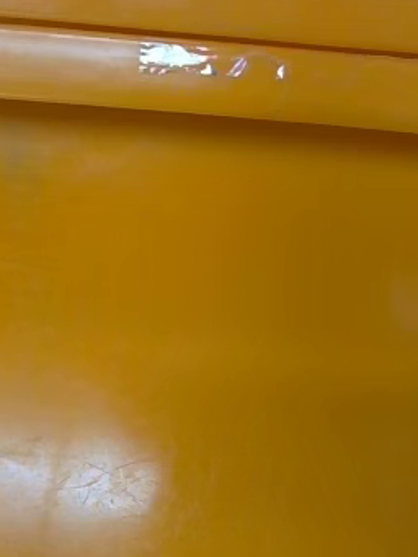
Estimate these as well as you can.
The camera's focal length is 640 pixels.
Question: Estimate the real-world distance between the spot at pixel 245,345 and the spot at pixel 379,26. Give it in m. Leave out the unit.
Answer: 0.124

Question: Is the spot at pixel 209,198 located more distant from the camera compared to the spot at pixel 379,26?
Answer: yes

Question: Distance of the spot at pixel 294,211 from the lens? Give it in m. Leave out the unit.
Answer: 0.214

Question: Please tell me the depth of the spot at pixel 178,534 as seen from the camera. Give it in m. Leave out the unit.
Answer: 0.259

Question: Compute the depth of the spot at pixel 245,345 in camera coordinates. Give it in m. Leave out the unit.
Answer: 0.231

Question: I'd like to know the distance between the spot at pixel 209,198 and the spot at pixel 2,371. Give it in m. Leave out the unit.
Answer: 0.099

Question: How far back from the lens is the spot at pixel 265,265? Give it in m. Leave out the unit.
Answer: 0.221

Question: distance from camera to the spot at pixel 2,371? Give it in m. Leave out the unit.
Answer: 0.234

